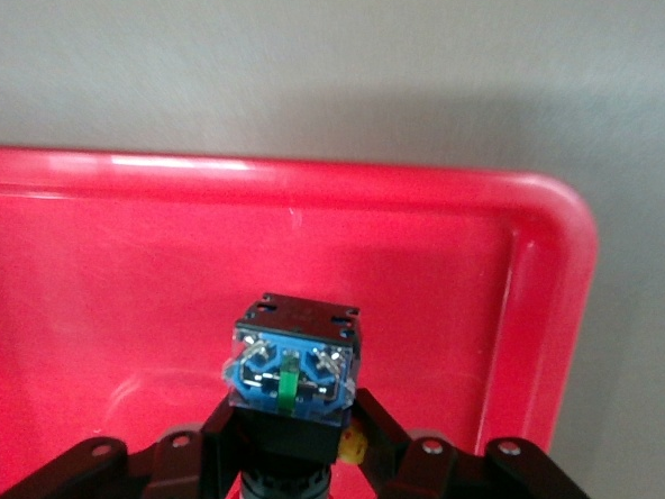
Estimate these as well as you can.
Is the red button at x=294, y=371 further away from the camera than the red tray at x=103, y=265?
Options: No | Yes
Answer: No
Depth of pixel x=645, y=483 minus depth of pixel x=317, y=409?
Options: 13.5 cm | 44.0 cm | 7.5 cm | 24.4 cm
Answer: 13.5 cm
What distance is pixel x=94, y=148 from the camera at?
Options: 11.4 cm | 20.0 cm | 60.8 cm | 34.9 cm
Answer: 20.0 cm
So which is further, pixel x=16, y=461 or pixel x=114, y=61?
Options: pixel x=114, y=61 | pixel x=16, y=461
Answer: pixel x=16, y=461
Distance of the red button at x=294, y=371 relative to the red tray at x=103, y=265?
Options: 7.5 cm | 27.2 cm | 14.3 cm | 51.7 cm
Answer: 14.3 cm
